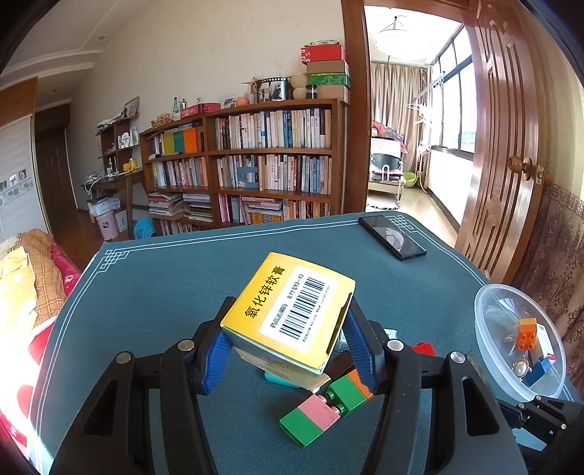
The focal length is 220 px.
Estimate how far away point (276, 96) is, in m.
1.057
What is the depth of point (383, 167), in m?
2.659
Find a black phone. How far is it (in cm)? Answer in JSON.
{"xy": [400, 244], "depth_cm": 39.6}
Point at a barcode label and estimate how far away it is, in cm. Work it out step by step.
Pixel: (292, 322)
Edges: (278, 296), (323, 317)
Size in pixels = sqrt((323 - 278)**2 + (317 - 296)**2) = 50 px
Actual size ~ 2.0 cm
Distance from the camera = focal length * actual size / size in pixels = 220 * 2.0 / 50 = 8.8 cm
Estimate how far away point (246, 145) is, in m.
1.232
